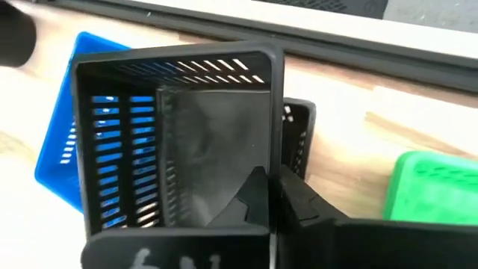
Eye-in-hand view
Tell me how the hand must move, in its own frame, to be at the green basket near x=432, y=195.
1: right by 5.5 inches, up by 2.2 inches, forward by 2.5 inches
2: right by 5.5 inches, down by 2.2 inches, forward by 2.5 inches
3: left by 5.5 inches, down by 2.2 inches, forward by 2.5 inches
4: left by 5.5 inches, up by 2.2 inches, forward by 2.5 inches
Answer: 2
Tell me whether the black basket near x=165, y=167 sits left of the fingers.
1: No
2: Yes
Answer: 2
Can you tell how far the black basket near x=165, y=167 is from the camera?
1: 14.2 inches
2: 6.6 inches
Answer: 2
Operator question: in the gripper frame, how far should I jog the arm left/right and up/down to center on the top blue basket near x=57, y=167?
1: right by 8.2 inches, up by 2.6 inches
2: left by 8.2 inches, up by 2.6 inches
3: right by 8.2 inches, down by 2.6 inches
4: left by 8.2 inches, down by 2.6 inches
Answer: 4
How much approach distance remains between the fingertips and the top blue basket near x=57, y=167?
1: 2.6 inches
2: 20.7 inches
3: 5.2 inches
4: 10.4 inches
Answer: 3
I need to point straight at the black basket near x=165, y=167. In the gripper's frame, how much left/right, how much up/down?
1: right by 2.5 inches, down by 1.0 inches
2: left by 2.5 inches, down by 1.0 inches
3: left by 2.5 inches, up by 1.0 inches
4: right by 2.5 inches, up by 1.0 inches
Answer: 2
